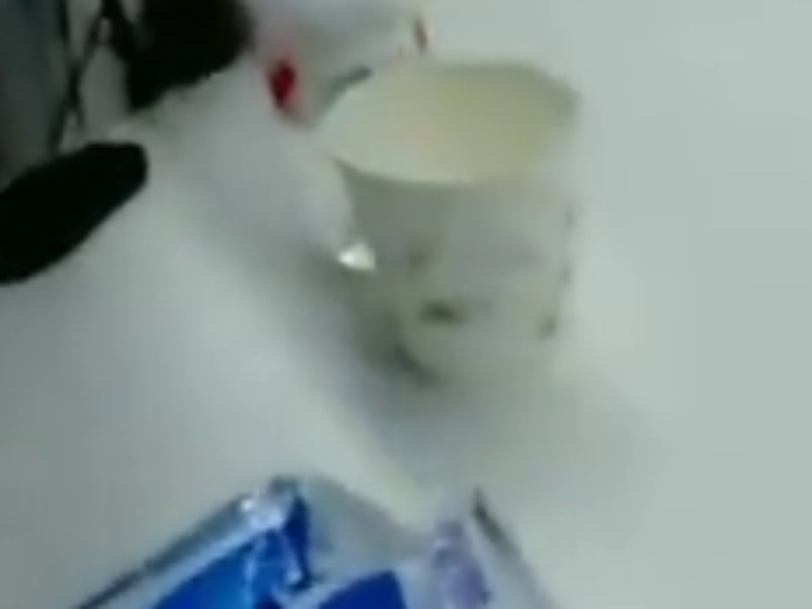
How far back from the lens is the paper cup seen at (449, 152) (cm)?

I'd estimate 17.1 cm.

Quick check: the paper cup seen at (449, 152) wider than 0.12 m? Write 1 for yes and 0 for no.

0

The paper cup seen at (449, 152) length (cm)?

About 9.2 cm, I think.

